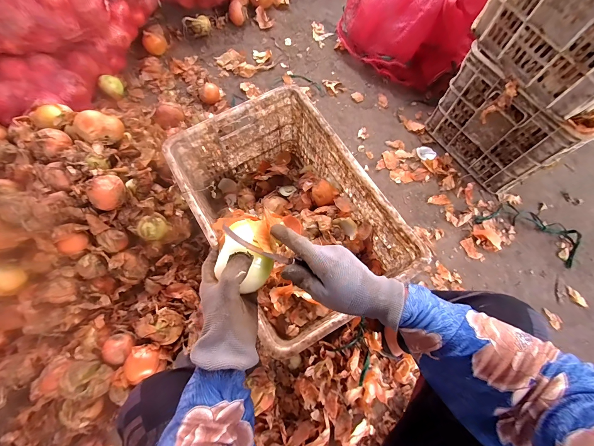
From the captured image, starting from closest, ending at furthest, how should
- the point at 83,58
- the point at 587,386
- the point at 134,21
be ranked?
the point at 587,386 → the point at 83,58 → the point at 134,21

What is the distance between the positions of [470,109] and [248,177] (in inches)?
26.32

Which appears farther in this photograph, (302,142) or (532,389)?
(302,142)

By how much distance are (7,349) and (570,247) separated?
5.038 ft

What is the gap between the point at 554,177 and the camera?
2.813 feet

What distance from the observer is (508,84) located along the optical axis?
0.611 meters

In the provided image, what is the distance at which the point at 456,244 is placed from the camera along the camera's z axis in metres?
0.792

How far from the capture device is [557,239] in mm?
787

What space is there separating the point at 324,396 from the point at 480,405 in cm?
42.2

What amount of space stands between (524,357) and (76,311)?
848mm

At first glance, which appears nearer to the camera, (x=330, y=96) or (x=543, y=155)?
(x=543, y=155)

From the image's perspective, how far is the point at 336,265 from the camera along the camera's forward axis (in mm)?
290

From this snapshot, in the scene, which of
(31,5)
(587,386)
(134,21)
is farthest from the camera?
(134,21)

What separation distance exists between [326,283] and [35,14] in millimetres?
1077

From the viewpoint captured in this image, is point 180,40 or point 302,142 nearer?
point 302,142

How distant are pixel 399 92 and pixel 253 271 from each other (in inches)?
37.08

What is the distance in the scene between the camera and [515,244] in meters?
0.786

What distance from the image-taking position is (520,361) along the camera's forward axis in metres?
0.255

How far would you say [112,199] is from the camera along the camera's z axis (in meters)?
0.645

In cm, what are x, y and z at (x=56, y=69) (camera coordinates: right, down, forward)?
(-71.8, -45.9, 80.2)

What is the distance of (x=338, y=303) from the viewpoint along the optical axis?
0.954 ft

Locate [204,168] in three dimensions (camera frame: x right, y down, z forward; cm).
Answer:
(-25.3, -14.9, 73.5)

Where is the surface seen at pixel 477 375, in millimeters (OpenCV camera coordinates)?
(180, 152, 268)
